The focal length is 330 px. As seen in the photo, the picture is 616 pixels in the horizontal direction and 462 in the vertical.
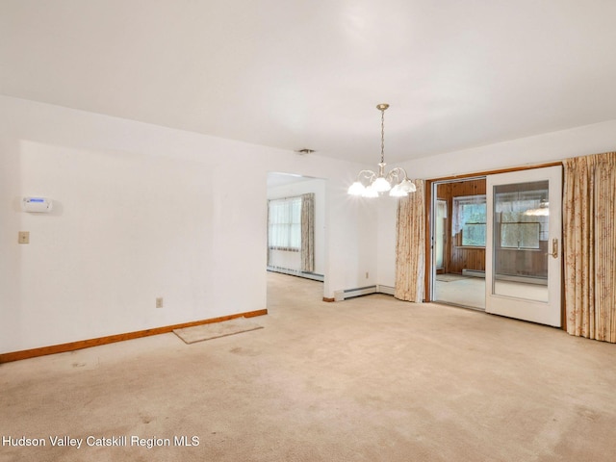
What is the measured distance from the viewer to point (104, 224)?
367 cm

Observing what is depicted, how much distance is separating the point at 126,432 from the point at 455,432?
212 cm

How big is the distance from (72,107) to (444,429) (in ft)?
14.6

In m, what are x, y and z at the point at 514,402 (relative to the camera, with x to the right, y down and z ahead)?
(1.56, 1.29, 2.46)

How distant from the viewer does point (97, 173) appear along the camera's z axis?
11.9 ft

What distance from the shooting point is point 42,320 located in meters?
3.34

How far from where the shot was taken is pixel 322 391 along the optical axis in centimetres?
263

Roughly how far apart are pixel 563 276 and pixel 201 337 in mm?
4604

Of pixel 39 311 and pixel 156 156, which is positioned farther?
pixel 156 156

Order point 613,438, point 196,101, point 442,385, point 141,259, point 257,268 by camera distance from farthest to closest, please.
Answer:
point 257,268 > point 141,259 > point 196,101 > point 442,385 > point 613,438

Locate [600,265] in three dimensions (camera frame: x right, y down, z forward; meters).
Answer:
(3.43, 0.40, 3.84)

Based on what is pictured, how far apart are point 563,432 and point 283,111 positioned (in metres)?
3.51

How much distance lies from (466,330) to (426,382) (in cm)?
176

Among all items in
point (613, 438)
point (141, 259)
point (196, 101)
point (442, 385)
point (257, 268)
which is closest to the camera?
point (613, 438)

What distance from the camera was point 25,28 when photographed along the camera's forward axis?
2100mm

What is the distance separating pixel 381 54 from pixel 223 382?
113 inches

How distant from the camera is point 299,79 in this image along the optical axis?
277 cm

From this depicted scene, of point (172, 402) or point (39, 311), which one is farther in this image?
point (39, 311)

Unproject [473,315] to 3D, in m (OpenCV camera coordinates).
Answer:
(2.51, 1.28, 4.97)

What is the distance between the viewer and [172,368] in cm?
307

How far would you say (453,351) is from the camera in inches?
137

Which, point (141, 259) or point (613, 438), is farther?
point (141, 259)

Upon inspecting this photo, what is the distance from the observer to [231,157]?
4645 mm
